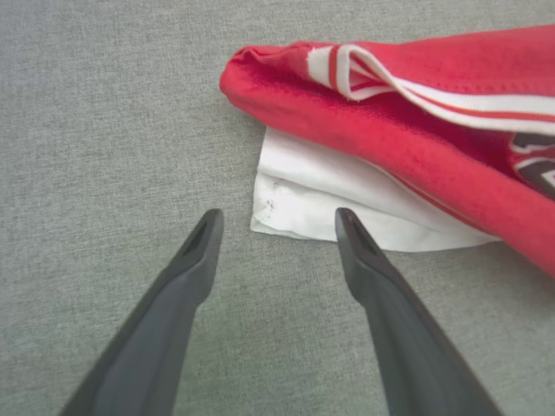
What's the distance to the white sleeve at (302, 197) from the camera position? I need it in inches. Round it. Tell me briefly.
Along the camera's viewing axis, the white sleeve at (302, 197) is 5 in out.
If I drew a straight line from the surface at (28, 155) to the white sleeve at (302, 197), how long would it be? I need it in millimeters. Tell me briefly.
As the crow flies, the surface at (28, 155) to the white sleeve at (302, 197) is 130 mm.
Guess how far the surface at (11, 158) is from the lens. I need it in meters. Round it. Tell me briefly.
In camera coordinates, the surface at (11, 158) has a depth of 0.12 m.
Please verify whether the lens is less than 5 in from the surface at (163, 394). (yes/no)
yes
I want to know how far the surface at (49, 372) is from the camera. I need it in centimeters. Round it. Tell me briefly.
From the viewpoint of this photo, the surface at (49, 372) is 11 cm away.
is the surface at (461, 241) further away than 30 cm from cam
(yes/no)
no
